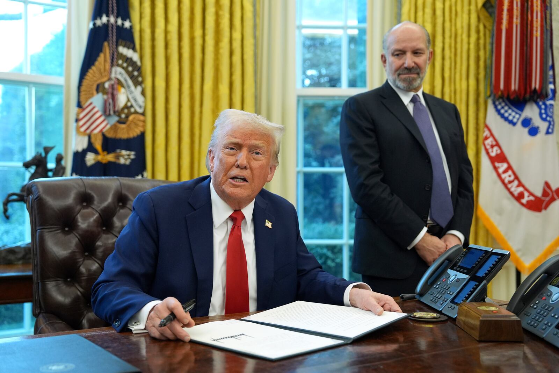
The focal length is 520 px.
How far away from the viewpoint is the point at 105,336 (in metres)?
1.21

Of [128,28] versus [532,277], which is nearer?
[532,277]

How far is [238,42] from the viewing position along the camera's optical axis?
11.5 feet

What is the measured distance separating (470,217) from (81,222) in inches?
68.9

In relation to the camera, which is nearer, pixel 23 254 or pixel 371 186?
pixel 371 186

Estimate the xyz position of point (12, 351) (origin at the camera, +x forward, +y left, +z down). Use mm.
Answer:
(1023, 523, 322)

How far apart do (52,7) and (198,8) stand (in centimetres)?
97

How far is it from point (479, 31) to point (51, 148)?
3.01m

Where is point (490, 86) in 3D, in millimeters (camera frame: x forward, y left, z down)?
(3629, -1465, -697)

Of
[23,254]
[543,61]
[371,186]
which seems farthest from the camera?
[543,61]

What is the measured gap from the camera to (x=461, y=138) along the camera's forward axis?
2688 millimetres

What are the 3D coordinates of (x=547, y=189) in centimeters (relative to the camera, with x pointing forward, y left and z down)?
(361, -186, 2)

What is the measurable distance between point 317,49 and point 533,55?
1.51 metres

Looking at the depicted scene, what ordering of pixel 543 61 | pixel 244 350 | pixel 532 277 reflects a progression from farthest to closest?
pixel 543 61
pixel 532 277
pixel 244 350

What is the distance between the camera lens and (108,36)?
327 centimetres

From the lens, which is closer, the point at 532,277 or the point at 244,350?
the point at 244,350

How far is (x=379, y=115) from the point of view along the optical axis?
8.30 ft

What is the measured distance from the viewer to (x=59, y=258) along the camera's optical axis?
196 cm

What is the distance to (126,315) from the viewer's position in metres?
1.29

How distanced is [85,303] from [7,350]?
98cm

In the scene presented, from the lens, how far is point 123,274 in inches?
60.6

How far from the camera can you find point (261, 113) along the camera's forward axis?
3.70 m

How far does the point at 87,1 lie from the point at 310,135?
1.79 m
